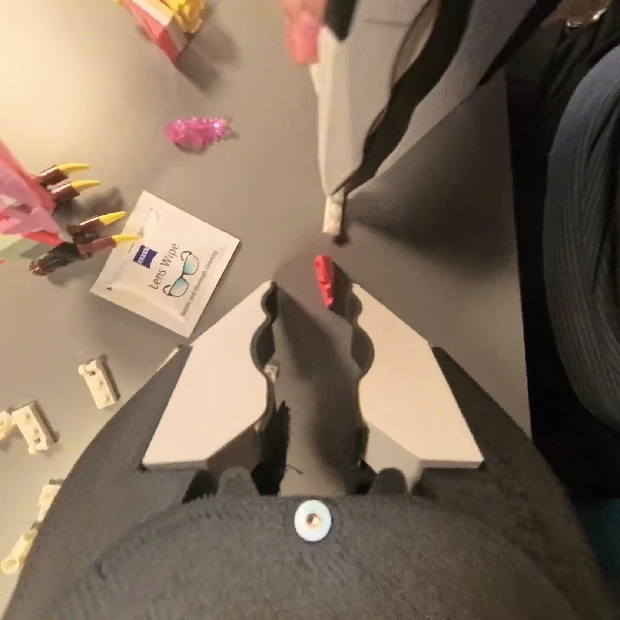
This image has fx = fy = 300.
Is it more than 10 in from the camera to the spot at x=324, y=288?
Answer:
No.
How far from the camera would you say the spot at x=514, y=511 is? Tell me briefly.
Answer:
Somewhere near 2.1 in.
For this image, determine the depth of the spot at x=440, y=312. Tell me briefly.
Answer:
6.4 in or so.
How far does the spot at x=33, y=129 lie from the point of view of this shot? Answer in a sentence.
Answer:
That's 5.6 in.
